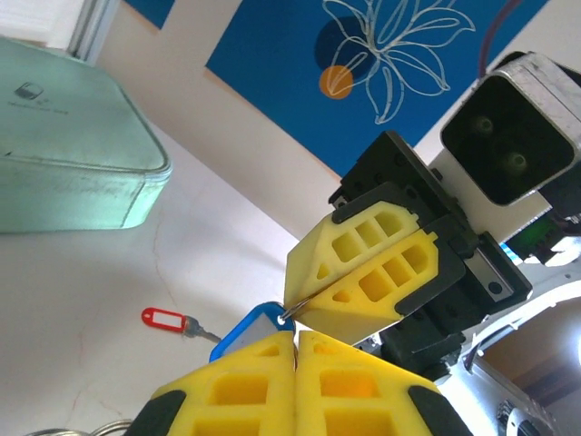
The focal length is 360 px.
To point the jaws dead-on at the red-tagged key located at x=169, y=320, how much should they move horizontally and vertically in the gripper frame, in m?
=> You'd move 0.131m to the left and 0.186m down.
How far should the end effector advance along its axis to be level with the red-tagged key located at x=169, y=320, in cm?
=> Estimated 21.9cm.
